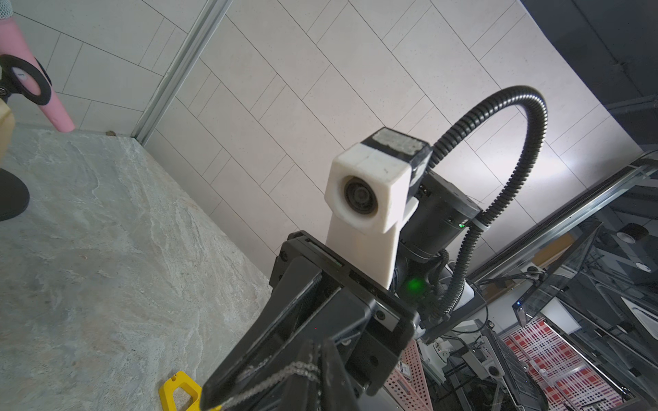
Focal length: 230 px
closer: the spot at 138,372 or the spot at 385,32: spot at 138,372
the spot at 336,85 depth estimate (mm): 610
more remote of the spot at 516,20 and the spot at 165,343: spot at 516,20
distance camera to the spot at 247,288 (mm): 620
the spot at 48,55 observed depth (mm): 433
